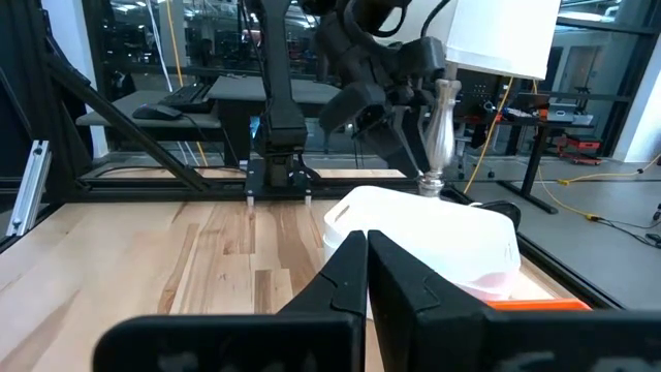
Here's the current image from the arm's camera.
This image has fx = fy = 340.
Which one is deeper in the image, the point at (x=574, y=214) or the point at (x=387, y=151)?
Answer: the point at (x=574, y=214)
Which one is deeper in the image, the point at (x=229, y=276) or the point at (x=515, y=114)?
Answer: the point at (x=515, y=114)
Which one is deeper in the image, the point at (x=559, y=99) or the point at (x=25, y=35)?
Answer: the point at (x=559, y=99)
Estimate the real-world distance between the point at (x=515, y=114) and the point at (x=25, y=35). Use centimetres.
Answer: about 276 cm
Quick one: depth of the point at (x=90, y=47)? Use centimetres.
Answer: about 301 cm
